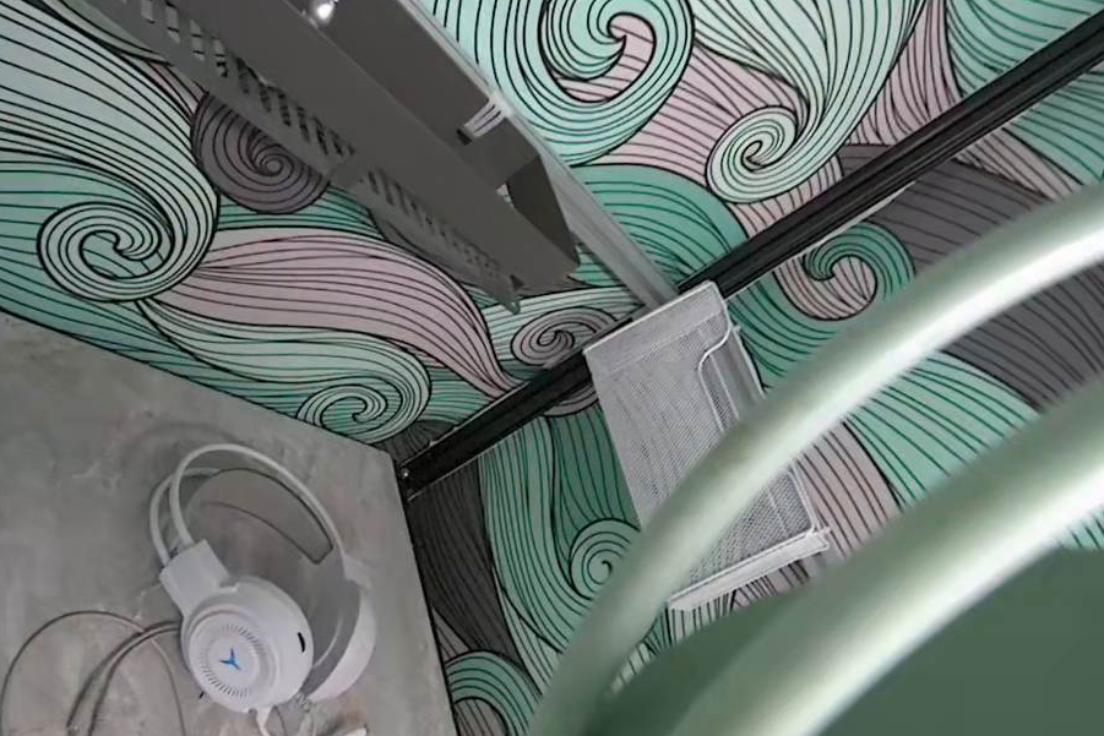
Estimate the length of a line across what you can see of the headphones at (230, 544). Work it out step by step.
True size ≈ 23.2 cm
Opposite edges: (180, 461), (323, 699)
Apparent size = √((323 - 180)² + (699 - 461)²) = 278 px
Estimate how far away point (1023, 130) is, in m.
0.796
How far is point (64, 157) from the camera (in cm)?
59.5
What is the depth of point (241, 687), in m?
0.615
